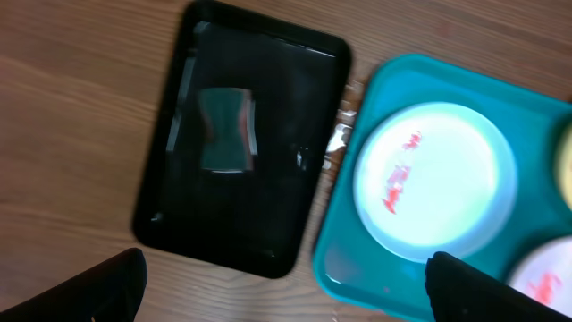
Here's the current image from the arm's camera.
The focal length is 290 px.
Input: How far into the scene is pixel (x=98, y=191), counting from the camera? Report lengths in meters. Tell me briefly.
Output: Relative to the camera, pixel (x=98, y=191) sits at a depth of 0.346 meters.
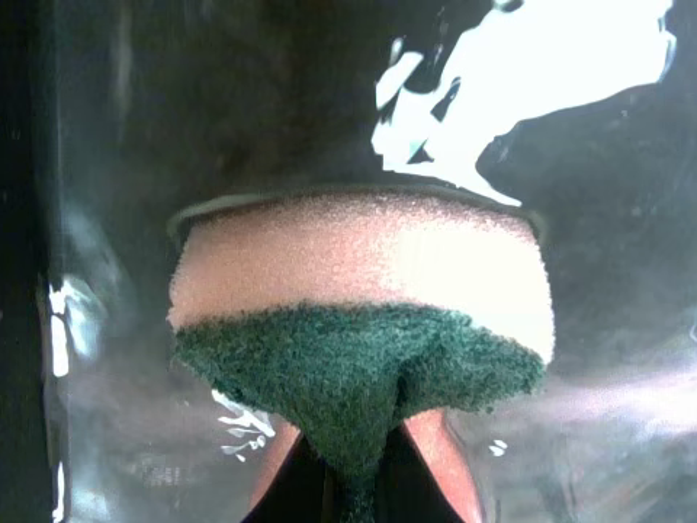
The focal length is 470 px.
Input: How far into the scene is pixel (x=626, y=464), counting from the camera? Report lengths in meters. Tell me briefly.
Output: Relative to the camera, pixel (x=626, y=464) sits at a depth of 0.105 meters.
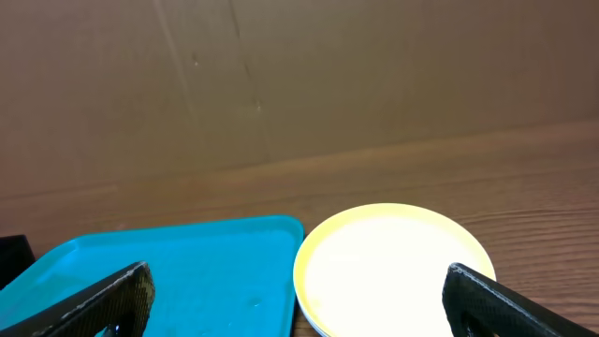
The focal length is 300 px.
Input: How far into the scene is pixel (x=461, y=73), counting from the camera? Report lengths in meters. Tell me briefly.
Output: Relative to the camera, pixel (x=461, y=73) sits at a depth of 0.535 meters.
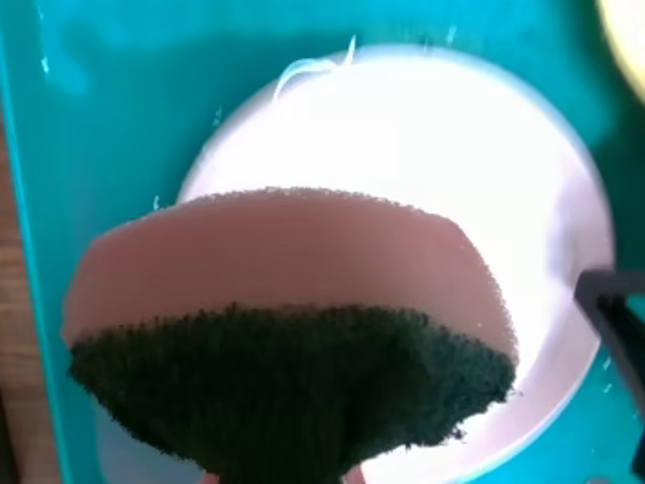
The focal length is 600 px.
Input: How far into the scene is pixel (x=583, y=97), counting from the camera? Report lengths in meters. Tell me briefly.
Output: Relative to the camera, pixel (x=583, y=97) sits at a depth of 0.264 meters.
